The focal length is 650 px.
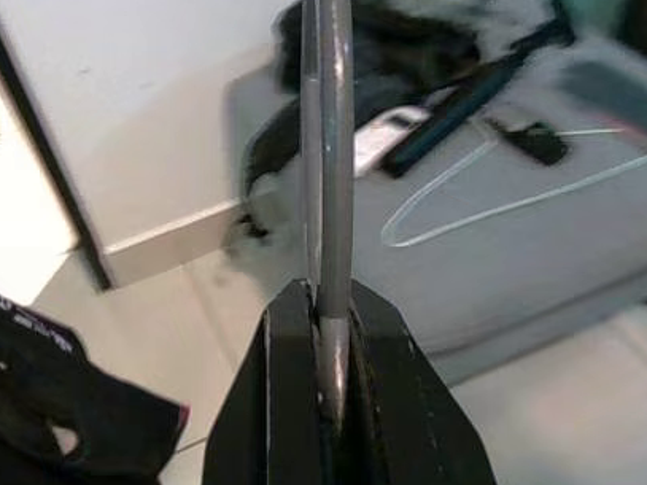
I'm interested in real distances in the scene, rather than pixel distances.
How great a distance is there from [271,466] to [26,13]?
89.0 cm

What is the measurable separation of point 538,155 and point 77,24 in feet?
2.05

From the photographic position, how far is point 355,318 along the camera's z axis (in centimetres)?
8.6

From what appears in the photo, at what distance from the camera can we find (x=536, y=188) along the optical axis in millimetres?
753

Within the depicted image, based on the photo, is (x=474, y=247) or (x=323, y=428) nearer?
(x=323, y=428)

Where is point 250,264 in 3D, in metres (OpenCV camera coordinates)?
(-0.135, 0.041, 1.170)

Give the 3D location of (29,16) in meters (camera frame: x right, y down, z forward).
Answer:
(-0.390, -0.299, 0.801)

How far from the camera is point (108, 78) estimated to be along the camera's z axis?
0.90 meters

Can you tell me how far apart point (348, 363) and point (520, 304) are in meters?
0.63

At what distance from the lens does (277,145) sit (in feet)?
2.76

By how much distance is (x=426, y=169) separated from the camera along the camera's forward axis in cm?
78.5

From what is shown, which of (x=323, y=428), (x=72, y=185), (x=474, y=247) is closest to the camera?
(x=323, y=428)

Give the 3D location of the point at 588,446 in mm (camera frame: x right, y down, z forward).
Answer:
(365, 281, 923)

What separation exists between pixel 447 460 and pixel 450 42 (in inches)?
32.69

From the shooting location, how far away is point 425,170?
78.3cm

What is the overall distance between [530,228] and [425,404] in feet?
2.23

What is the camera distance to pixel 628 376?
38.81 inches

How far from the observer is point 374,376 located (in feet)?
0.26

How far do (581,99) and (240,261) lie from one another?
628mm

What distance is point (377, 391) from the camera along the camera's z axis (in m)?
0.08

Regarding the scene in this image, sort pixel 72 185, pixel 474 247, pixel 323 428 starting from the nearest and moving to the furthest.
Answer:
1. pixel 323 428
2. pixel 474 247
3. pixel 72 185

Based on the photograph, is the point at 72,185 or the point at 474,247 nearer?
the point at 474,247
